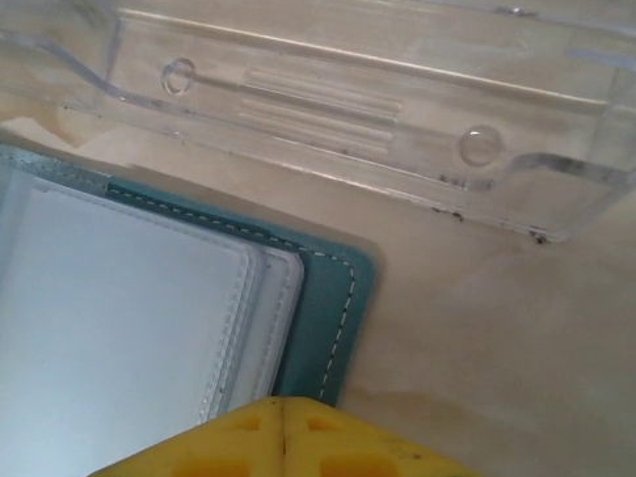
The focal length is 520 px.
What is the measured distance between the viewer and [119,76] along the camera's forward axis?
0.11 m

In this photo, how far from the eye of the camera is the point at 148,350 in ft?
0.35

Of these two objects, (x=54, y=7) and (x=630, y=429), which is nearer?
(x=630, y=429)

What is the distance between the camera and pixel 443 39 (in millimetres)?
95

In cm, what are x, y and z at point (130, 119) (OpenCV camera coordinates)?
(-4.1, -2.6, 11.0)

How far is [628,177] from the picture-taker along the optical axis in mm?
88

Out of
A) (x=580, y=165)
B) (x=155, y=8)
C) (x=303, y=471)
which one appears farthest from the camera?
(x=155, y=8)

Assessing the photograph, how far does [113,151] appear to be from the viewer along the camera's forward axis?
0.11m

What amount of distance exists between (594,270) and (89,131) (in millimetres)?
104

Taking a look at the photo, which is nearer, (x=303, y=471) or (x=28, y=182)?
(x=303, y=471)

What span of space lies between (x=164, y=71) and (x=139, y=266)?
4.2 cm

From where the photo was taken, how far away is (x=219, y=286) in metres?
0.10

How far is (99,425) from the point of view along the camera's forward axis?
10.9cm

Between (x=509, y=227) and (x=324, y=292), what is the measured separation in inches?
1.37

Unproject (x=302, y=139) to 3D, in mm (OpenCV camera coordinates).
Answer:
(-3, -19, 101)

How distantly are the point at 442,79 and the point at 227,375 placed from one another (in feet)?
0.23

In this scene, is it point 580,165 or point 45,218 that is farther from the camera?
point 45,218

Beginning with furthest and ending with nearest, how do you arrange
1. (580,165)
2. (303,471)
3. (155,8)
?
(155,8) → (580,165) → (303,471)

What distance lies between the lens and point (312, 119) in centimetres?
10.0

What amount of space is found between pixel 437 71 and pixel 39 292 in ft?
0.32

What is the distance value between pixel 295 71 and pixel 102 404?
0.267ft

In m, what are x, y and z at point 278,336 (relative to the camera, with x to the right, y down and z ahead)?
(-0.008, 0.019, 0.100)

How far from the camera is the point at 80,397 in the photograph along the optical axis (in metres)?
0.11
